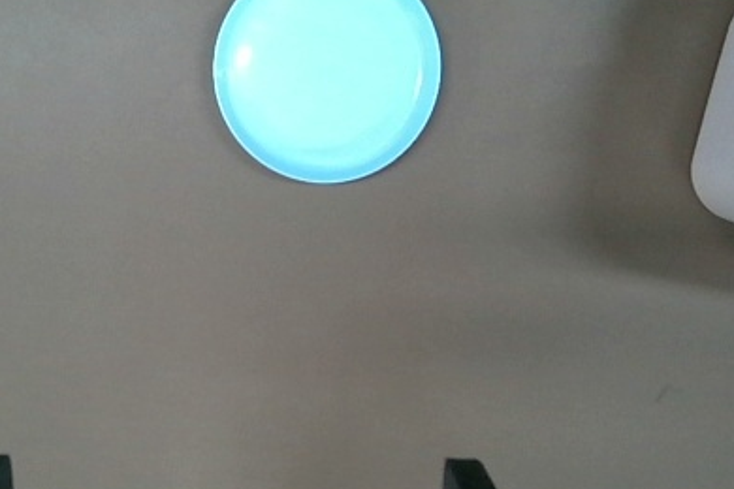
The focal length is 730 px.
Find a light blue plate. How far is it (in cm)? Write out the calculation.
Pixel: (328, 42)
Endpoints: (215, 68), (439, 68)
Span in the image = 439 - 215 = 224 px
Actual span ≈ 18.4 cm
Distance = focal length · actual span / span in the image = 730 · 18.4 / 224 = 60.0 cm
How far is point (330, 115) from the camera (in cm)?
61.4
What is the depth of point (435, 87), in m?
0.596
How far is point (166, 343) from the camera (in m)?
0.656
